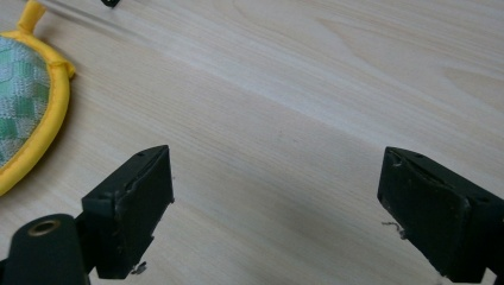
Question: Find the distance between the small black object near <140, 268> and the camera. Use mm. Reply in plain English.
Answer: Around 143 millimeters.

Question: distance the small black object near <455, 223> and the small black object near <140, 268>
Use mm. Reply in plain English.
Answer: I'd say 147 millimeters.

